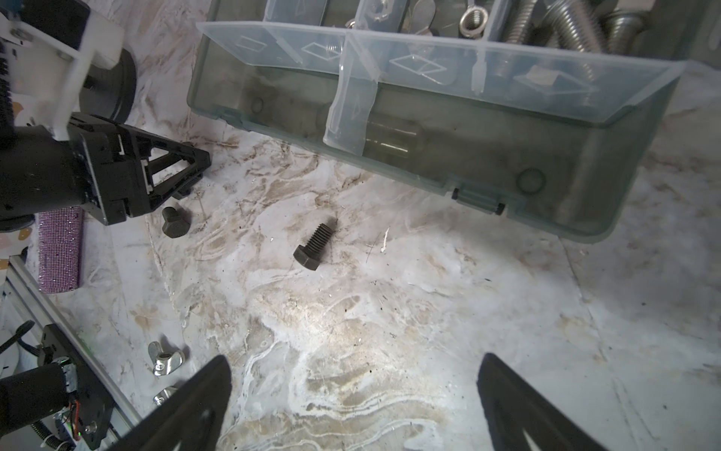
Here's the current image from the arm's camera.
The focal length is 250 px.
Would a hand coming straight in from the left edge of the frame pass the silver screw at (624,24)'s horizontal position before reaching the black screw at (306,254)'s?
no
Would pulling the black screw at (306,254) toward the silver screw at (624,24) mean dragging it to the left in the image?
no
